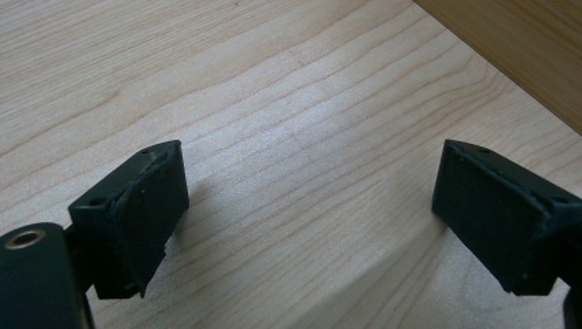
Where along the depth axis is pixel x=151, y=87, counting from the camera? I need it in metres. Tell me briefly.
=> The range from the camera to pixel x=151, y=87 is 0.117 m.
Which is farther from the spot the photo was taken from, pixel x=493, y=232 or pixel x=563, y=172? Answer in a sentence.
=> Comparing pixel x=563, y=172 and pixel x=493, y=232, the more distant object is pixel x=563, y=172.
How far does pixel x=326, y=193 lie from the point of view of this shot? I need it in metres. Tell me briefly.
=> By my estimate, pixel x=326, y=193 is 0.100 m from the camera.
